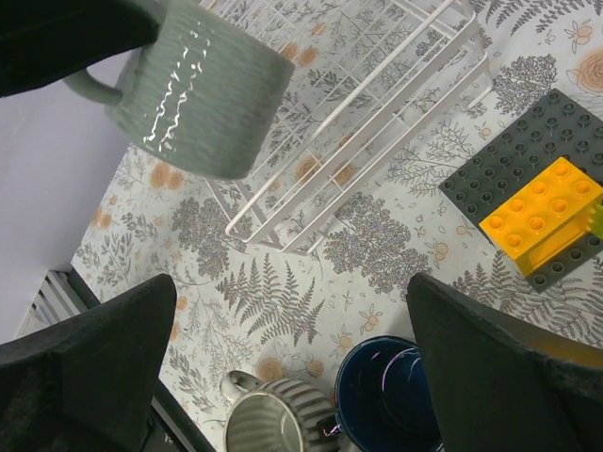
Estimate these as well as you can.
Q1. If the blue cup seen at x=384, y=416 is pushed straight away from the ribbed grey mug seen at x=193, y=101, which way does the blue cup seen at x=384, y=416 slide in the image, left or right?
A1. right

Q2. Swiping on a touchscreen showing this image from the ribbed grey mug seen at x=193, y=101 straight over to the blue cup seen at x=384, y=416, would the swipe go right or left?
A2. right

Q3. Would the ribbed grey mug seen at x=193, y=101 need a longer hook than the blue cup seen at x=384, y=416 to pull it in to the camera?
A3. no

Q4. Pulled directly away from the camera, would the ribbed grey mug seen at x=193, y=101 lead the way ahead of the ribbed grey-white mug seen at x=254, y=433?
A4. no

